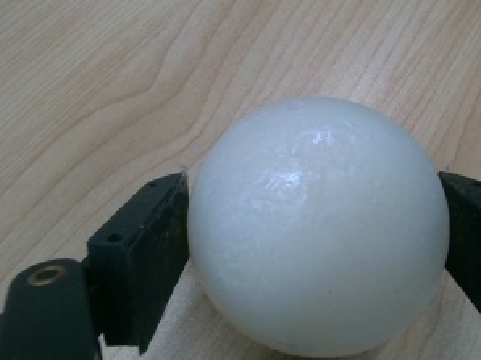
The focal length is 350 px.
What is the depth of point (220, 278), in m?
0.07
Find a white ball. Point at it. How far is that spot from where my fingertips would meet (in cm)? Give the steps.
Where the fingertips would meet: pixel (304, 197), depth ≈ 11.4 cm
White ball: pixel (318, 209), depth ≈ 6.8 cm
Ahead = object depth − fingertip depth = 6.8 − 11.4 = -4.6 cm
Right of the fingertips ≈ -0.1 cm
Down from the fingertips ≈ -0.1 cm
Distance = √(ahead² + right² + down²) = √((-4.6)² + (-0.1)² + (-0.1)²) = 4.6 cm
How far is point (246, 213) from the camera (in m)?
0.07
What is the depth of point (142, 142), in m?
0.13
